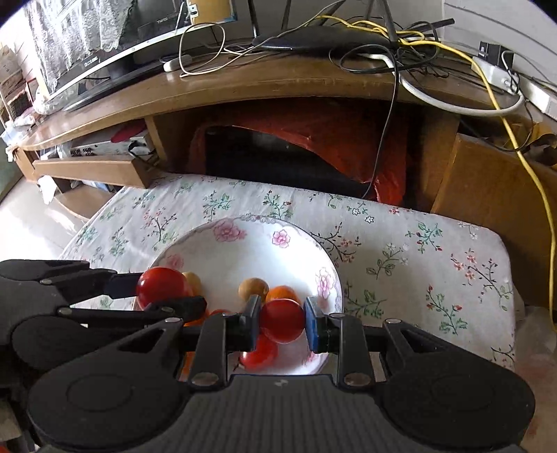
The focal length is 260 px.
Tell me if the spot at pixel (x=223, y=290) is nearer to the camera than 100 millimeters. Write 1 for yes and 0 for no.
0
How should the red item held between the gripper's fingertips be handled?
It should be held with gentle, even pressure so that it is neither crushed nor dropped.
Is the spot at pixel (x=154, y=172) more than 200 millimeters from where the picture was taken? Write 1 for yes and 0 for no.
1
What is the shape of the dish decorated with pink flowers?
Round
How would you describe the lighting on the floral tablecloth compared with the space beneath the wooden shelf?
The tablecloth is well lit, whereas the space beneath the shelf is in dark shadow.
